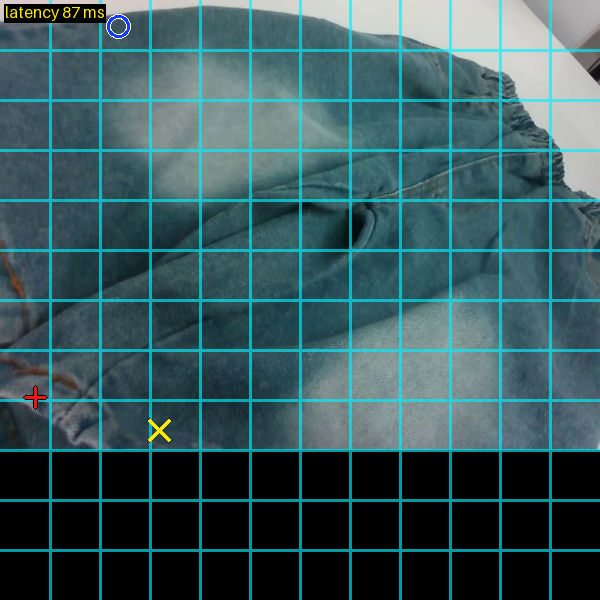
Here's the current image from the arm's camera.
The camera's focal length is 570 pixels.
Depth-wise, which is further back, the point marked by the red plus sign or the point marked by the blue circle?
The point marked by the blue circle.
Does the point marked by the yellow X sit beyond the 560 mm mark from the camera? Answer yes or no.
No.
